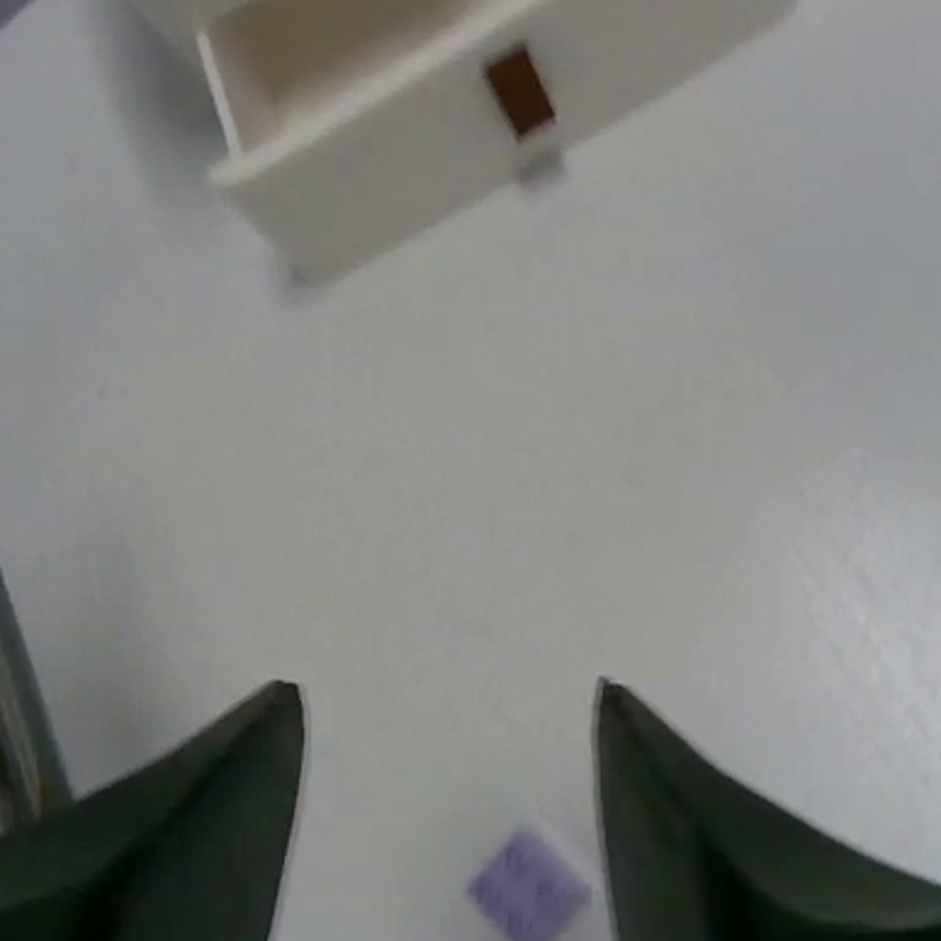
width of the small lavender studded plastic brick? Tell me briefly. About 3.6cm.
Checking: how far is the drawer from my camera right now? Tell me briefly. Estimated at 39.4cm.
If you measured straight from the small lavender studded plastic brick at pixel (528,893) to the drawer at pixel (368,127) with a ruler, what would you get? Tell me briefly. ~31.3cm
